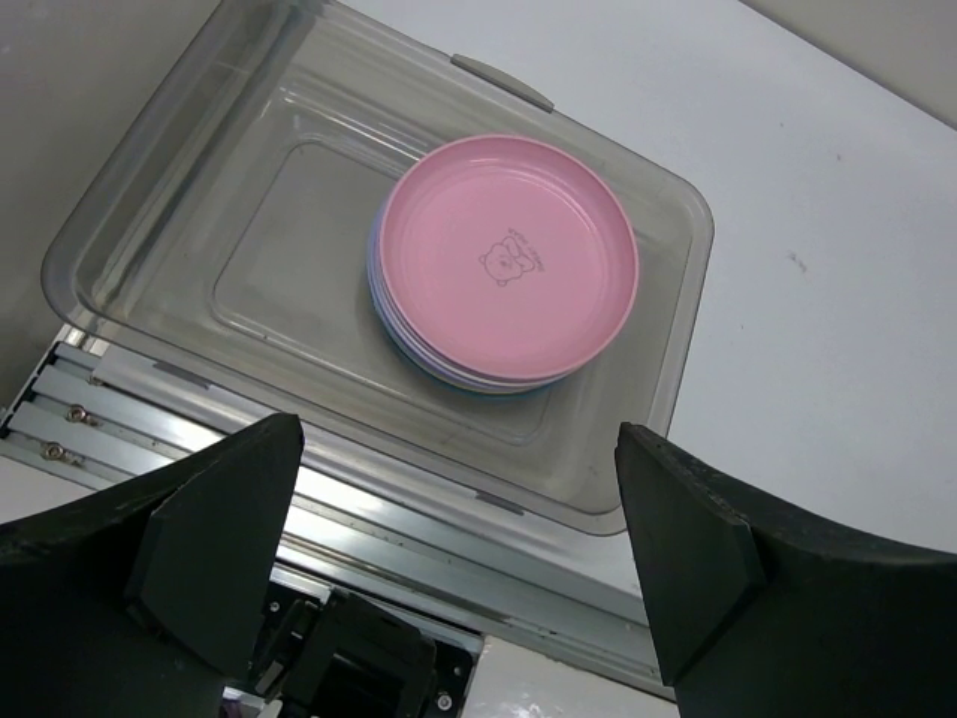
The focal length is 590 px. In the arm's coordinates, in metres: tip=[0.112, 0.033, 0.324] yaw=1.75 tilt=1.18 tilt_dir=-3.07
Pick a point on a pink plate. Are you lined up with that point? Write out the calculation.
Pink plate: pixel (510, 253)
Going straight down, the gripper lands at: (357, 498)
Gap right in the picture: about 0.100 m
Gap up in the picture: about 0.185 m
Picture right, in the arm's axes = (cos(yaw), sin(yaw)) = (cos(1.75), sin(1.75)) = (-0.178, 0.984)
Picture up, in the arm's axes = (-sin(yaw), cos(yaw)) = (-0.984, -0.178)
Move = gap right * picture right + gap up * picture up = 0.100 * (-0.178, 0.984) + 0.185 * (-0.984, -0.178) = (-0.200, 0.065) m
Target = tip + move = (0.112, 0.033) + (-0.200, 0.065) = (-0.088, 0.098) m
Length of the move = sqrt((-0.200)^2 + 0.065^2) = 0.210 m
Lined up (within 0.02 m)? 0.210 >= 0.02, so no
